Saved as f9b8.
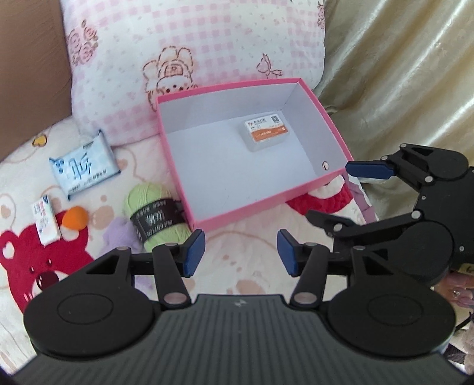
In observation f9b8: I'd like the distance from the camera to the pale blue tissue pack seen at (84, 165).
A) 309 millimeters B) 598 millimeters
A

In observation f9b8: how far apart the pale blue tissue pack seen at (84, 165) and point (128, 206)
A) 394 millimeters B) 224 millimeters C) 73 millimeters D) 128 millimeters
D

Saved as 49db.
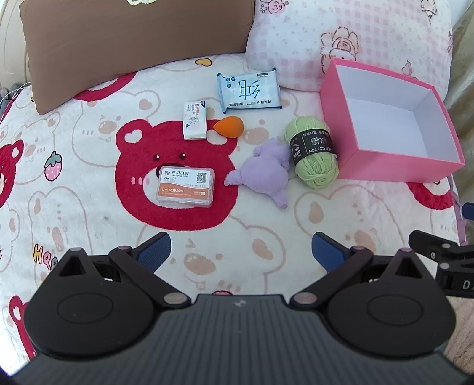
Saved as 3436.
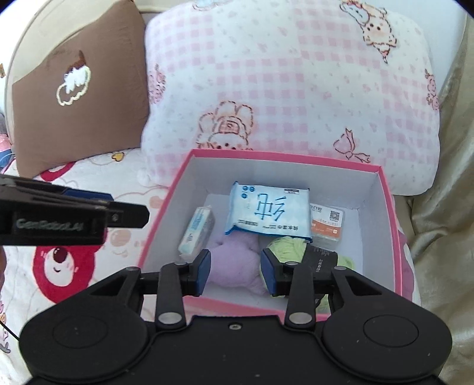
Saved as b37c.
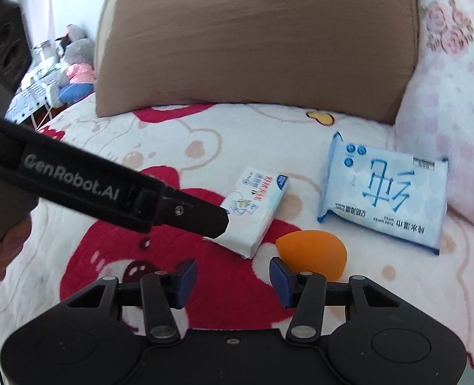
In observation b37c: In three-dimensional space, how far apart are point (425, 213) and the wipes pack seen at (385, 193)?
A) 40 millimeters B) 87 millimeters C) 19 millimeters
A

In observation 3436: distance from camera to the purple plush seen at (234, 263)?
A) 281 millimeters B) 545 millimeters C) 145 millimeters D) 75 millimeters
A

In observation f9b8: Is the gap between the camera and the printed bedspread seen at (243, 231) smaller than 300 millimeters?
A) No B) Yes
A

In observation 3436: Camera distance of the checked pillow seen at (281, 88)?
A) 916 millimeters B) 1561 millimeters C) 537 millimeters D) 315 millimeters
D

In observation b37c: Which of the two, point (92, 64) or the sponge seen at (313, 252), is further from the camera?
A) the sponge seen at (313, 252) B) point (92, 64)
B

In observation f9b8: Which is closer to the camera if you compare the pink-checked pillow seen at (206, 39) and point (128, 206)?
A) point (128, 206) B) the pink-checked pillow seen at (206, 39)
A

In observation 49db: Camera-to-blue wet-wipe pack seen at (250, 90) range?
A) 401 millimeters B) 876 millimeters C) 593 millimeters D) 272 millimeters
A

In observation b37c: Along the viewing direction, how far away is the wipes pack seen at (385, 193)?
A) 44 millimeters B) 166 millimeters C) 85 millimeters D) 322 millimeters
B

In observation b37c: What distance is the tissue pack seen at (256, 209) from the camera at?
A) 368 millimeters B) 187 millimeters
B

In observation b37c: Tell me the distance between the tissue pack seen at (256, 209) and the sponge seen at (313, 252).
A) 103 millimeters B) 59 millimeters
B

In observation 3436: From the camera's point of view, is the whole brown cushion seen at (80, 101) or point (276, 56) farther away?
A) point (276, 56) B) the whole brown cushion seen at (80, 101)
B

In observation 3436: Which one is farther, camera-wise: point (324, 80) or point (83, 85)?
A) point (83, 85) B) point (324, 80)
A

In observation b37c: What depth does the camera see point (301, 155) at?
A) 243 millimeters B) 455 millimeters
A

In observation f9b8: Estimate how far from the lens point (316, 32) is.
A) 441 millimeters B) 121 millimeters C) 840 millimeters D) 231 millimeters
A

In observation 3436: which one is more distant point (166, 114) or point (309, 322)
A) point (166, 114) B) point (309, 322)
A

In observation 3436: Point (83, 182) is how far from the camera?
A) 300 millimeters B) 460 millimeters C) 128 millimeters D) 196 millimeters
B

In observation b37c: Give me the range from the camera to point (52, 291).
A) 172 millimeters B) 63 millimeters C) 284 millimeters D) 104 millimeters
A

